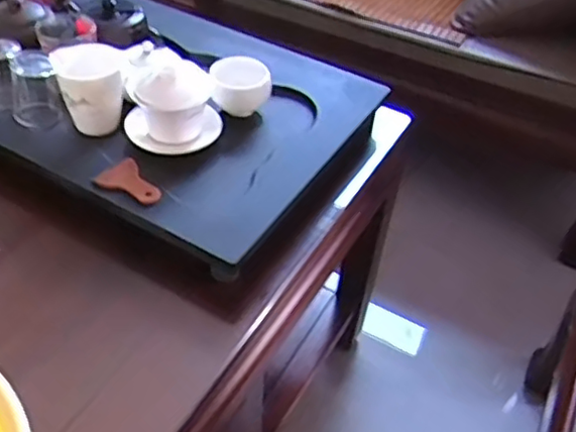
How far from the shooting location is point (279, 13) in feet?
4.229

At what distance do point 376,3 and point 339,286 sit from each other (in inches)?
24.16

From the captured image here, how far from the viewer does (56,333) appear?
2.393 ft

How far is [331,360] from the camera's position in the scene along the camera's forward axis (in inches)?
46.94

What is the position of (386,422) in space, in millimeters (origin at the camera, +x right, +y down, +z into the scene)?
(166, 346, 1072)

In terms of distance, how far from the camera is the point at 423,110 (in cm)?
143.2

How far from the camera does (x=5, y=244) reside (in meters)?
0.873

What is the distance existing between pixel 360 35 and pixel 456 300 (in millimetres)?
590

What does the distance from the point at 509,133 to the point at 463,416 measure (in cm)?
60.1

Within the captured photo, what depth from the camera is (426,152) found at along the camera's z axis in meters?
1.598

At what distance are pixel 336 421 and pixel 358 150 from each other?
1.590 ft

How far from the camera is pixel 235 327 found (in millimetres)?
687

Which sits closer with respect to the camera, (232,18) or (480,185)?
(232,18)

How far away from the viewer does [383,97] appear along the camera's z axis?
2.815ft

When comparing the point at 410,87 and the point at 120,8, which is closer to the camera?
the point at 120,8

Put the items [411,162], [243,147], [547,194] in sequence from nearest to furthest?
1. [243,147]
2. [547,194]
3. [411,162]

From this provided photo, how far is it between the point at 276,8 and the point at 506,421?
883 millimetres

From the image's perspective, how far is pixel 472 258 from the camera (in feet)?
4.273

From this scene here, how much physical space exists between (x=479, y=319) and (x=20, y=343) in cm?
97.5

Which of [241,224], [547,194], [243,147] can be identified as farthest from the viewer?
[547,194]

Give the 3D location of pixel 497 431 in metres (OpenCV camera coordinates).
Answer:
(0.344, 0.353, 1.050)

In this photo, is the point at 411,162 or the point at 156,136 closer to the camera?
the point at 156,136

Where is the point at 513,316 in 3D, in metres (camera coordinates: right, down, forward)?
(0.470, 0.209, 1.334)
